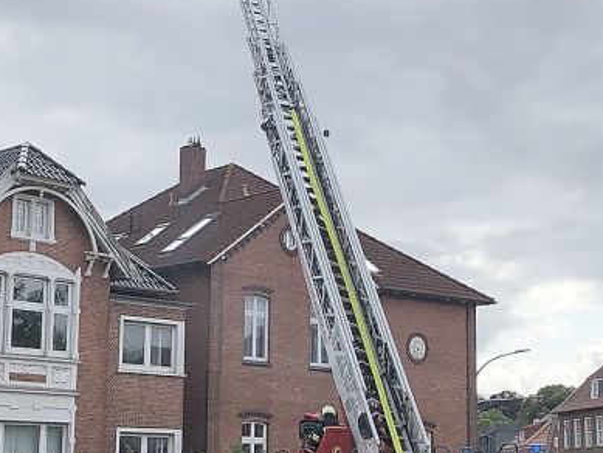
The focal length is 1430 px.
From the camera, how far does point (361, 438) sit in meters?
18.2

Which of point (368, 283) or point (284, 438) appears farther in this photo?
point (284, 438)

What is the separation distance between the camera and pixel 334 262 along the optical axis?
18798mm

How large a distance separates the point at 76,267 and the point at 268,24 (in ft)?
42.4

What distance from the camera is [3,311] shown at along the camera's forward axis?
29767 millimetres

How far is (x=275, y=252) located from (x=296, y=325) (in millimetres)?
1990

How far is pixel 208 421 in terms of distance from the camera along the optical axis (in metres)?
34.8

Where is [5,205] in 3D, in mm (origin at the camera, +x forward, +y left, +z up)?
(30041, 6310, 447)

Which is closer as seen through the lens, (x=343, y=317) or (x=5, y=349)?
(x=343, y=317)

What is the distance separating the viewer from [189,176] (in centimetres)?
4393

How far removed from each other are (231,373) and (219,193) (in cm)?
746

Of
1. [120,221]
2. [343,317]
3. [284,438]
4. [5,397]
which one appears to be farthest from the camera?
[120,221]

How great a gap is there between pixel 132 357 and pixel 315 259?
574 inches

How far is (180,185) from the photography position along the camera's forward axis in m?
43.8

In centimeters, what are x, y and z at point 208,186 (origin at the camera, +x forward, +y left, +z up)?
(4264, 279, 118)

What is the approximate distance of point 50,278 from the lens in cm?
3061

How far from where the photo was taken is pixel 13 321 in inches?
1182

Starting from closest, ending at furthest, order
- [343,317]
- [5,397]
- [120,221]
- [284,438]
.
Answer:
[343,317]
[5,397]
[284,438]
[120,221]

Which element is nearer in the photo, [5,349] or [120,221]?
[5,349]

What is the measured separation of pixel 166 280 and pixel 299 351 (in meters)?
3.93

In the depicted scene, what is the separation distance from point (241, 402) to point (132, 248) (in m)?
6.63

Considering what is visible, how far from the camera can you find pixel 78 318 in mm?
30977

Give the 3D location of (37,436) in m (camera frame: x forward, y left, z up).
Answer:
(30.31, 5.66, -4.52)
